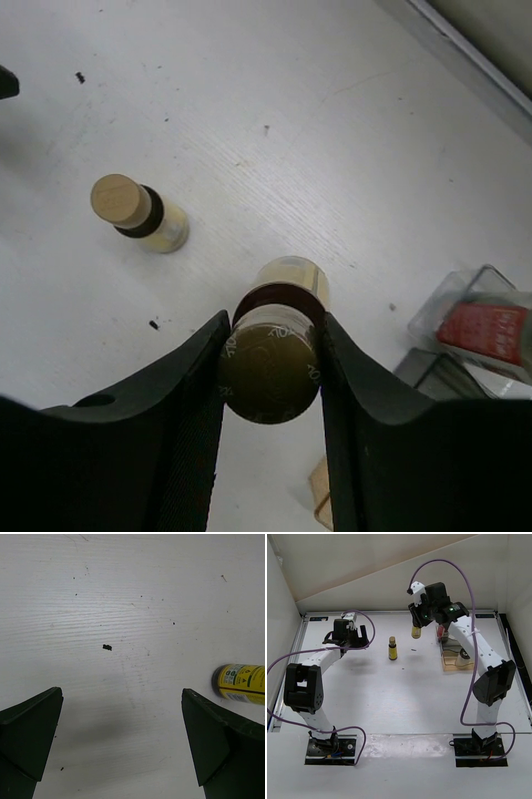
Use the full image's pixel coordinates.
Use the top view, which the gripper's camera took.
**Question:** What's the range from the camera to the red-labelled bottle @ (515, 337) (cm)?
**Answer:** It's roughly 25.9 centimetres from the lens.

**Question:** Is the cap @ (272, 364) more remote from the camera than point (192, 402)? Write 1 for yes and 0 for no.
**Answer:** 1

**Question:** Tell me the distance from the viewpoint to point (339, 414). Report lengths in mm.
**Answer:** It's 86 millimetres away.

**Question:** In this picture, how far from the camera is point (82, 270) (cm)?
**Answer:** Point (82, 270) sits about 39.9 centimetres away.

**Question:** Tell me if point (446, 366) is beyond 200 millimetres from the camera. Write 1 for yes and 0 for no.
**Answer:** 1

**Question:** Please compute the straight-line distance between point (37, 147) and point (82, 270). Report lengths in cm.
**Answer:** It comes to 11.7 centimetres.

